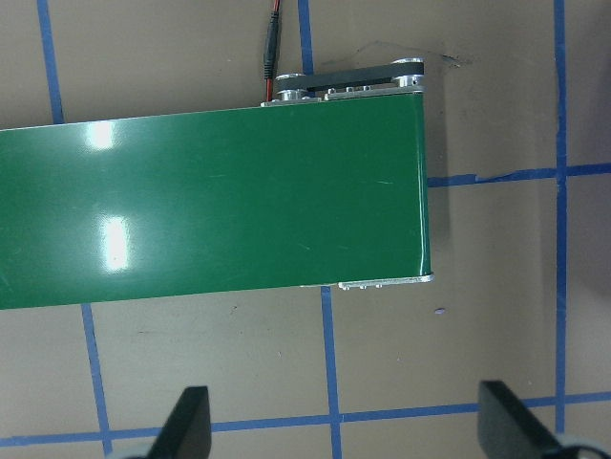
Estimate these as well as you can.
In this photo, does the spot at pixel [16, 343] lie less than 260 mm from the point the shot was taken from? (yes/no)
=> no
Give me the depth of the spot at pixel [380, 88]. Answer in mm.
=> Close to 369 mm.
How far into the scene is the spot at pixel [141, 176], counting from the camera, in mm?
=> 358 mm, roughly.
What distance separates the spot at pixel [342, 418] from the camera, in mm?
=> That's 467 mm.
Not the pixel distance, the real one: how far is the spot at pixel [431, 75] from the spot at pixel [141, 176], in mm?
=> Approximately 277 mm.
